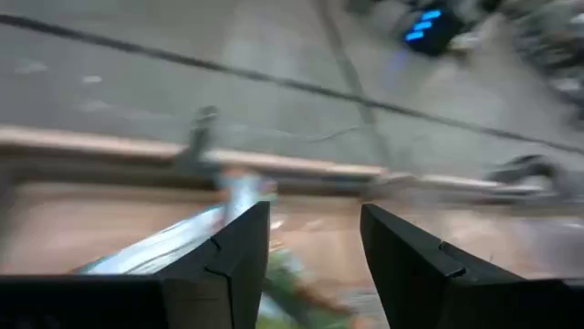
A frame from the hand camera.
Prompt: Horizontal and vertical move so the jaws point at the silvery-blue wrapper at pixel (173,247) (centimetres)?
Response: The offset is 9.4 centimetres to the left and 6.7 centimetres down.

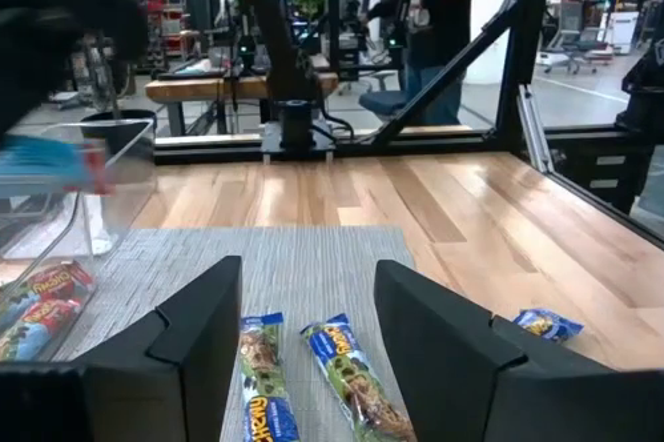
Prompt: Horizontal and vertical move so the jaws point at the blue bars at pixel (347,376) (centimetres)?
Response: The offset is 3.5 centimetres to the right and 14.7 centimetres down.

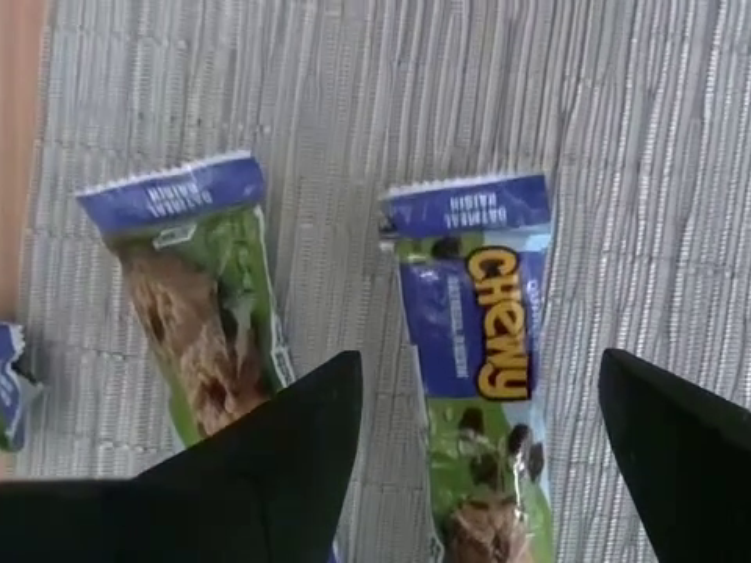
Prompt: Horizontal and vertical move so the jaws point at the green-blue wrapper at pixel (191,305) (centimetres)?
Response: The offset is 6.8 centimetres to the left and 0.8 centimetres up.

